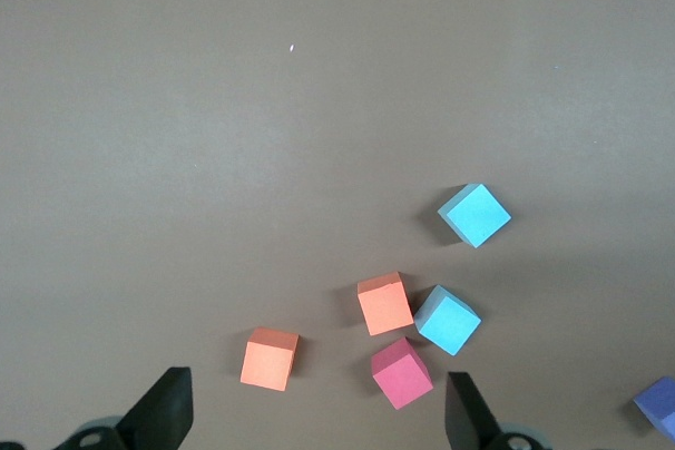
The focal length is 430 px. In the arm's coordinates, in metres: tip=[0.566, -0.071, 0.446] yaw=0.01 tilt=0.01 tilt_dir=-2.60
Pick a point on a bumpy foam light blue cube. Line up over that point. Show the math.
Bumpy foam light blue cube: pixel (472, 214)
Spot straight below the gripper: (343, 244)
Offset right in the picture ≈ 0.165 m
Offset up in the picture ≈ 0.043 m
Picture right, in the arm's axes = (cos(yaw), sin(yaw)) = (cos(0.01), sin(0.01)) = (1.000, 0.010)
Picture up, in the arm's axes = (-sin(yaw), cos(yaw)) = (-0.010, 1.000)
Move = offset right × picture right + offset up × picture up = 0.165 × (1.000, 0.010) + 0.043 × (-0.010, 1.000) = (0.165, 0.045) m
Goal = tip + move = (0.566, -0.071) + (0.165, 0.045) = (0.731, -0.026) m
Length of the move = √(0.165² + 0.045²) = 0.171 m
Lined up before the move (within 0.02 m)? 0.171 ≥ 0.02, so no
